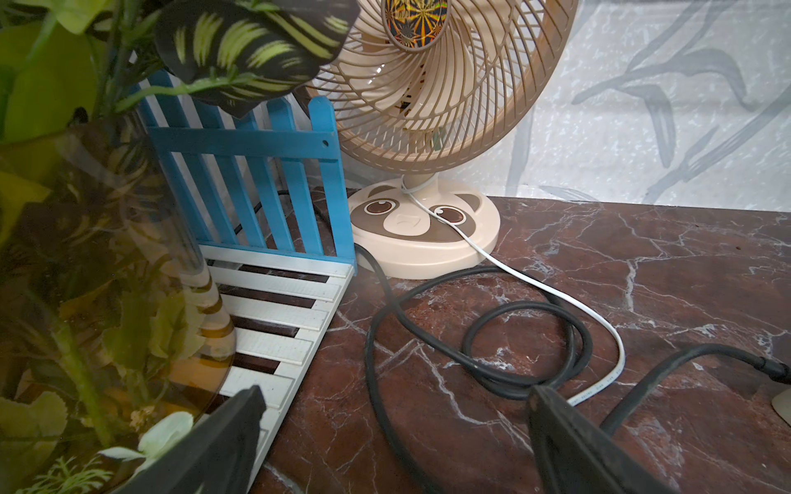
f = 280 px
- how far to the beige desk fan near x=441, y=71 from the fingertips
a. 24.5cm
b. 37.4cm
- a. 24.5cm
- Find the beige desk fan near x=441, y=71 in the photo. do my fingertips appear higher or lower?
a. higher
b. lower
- b. lower
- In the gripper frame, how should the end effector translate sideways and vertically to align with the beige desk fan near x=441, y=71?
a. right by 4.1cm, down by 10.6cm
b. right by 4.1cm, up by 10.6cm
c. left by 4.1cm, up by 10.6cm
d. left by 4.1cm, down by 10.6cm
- b. right by 4.1cm, up by 10.6cm
